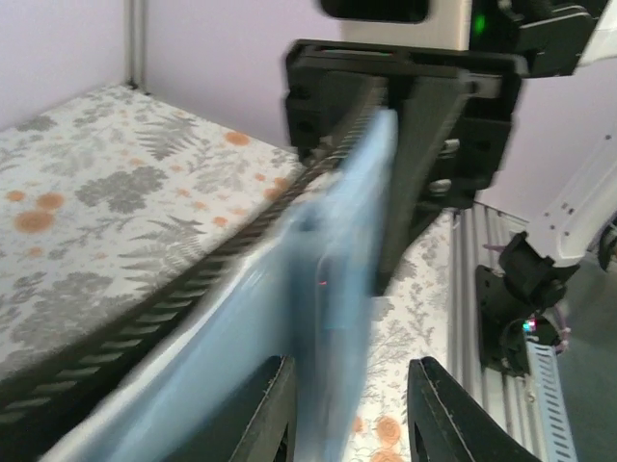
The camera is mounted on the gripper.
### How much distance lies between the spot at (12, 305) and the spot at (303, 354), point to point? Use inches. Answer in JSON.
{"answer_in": 18}

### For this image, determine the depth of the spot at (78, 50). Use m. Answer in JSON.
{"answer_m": 0.73}

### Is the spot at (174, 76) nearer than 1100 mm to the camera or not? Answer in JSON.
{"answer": true}

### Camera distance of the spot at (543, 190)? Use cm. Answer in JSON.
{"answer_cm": 79}

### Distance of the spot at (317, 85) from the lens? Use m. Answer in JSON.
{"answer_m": 0.17}

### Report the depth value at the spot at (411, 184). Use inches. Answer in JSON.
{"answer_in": 5}

